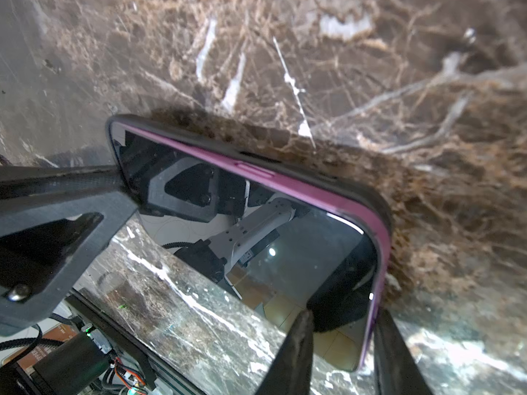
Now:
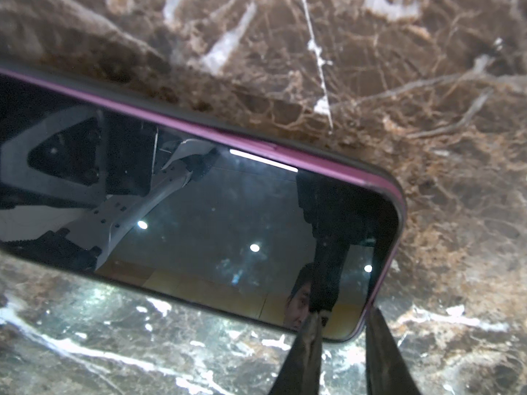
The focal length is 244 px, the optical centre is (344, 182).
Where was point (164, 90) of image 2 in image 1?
[206, 128]
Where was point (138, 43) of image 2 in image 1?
[188, 98]
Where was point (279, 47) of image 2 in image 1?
[265, 84]
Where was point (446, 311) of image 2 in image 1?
[462, 344]
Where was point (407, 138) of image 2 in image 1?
[383, 154]
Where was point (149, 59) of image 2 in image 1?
[195, 108]
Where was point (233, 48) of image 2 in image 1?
[237, 91]
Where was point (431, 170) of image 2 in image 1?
[414, 186]
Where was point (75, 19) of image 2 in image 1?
[159, 89]
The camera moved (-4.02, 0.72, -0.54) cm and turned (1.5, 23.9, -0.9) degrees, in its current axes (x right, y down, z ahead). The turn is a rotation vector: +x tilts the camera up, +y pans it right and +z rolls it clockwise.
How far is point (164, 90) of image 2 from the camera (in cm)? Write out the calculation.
In image 1: (206, 128)
Lens distortion: small, but non-square pixels can throw off triangulation
Depth by eye ≈ 8.0 cm
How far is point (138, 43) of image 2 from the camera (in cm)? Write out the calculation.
In image 1: (188, 98)
Lens distortion: small, but non-square pixels can throw off triangulation
Depth by eye ≈ 7.5 cm
